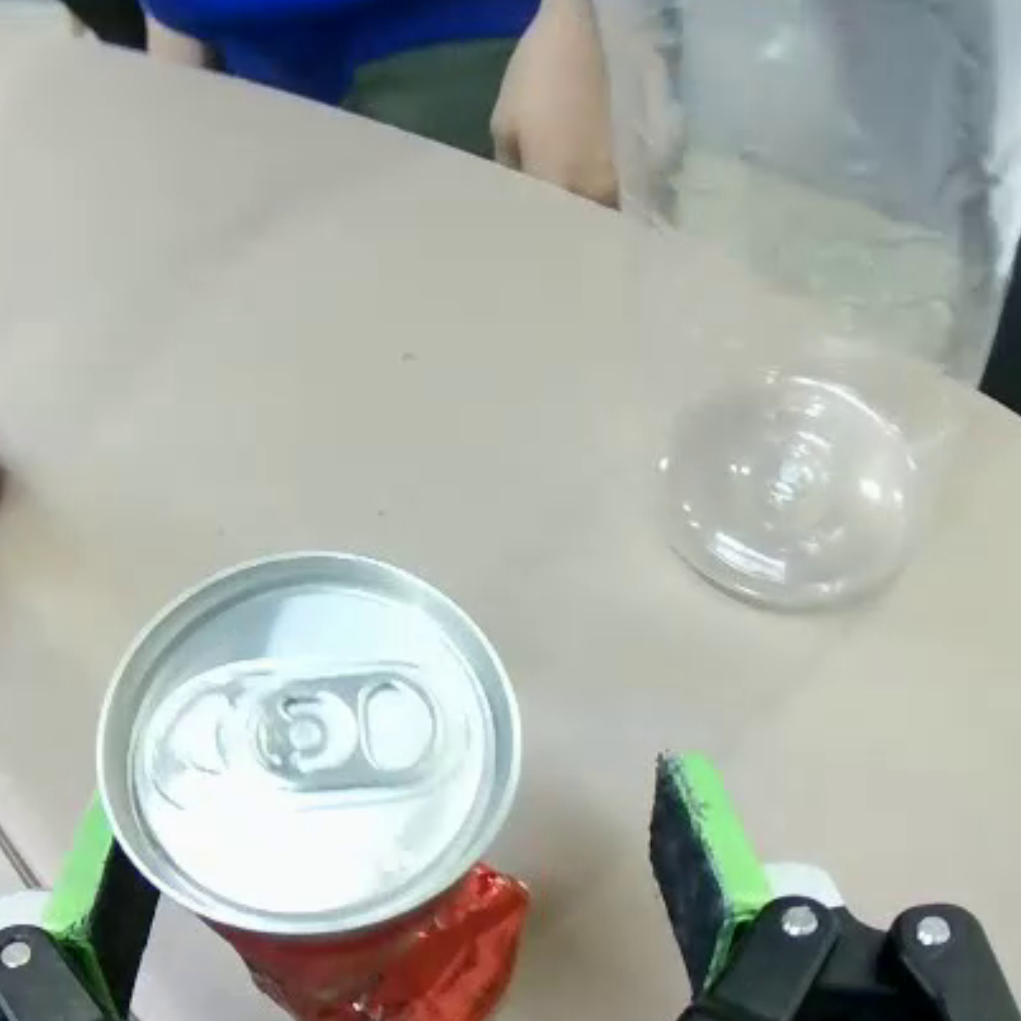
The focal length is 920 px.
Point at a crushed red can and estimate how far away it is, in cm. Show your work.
Location: (308, 742)
Endpoints: (214, 925), (491, 649)
Span in pixels = sqrt((491 - 214)^2 + (925 - 649)^2) = 391 px
Actual span: about 4.8 cm
Depth = focal length * actual span / span in pixels = 920 * 4.8 / 391 = 11.3 cm
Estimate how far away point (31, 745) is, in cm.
26.5
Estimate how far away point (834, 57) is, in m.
0.104
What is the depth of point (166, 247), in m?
0.380
